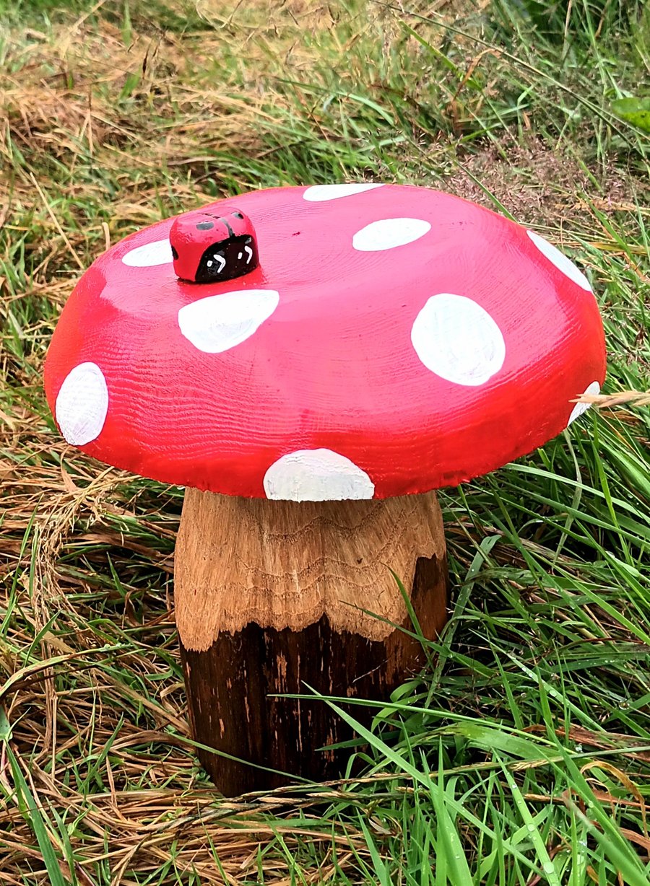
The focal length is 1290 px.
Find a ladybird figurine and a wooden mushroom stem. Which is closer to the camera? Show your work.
Ladybird figurine: pixel (213, 246), depth ~ 78.1 cm
Wooden mushroom stem: pixel (297, 622), depth ~ 87.3 cm
Compare the depths: 78.1 < 87.3
Closer: ladybird figurine
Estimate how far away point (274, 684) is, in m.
0.900
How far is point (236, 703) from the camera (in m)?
0.914
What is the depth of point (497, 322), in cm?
75.8
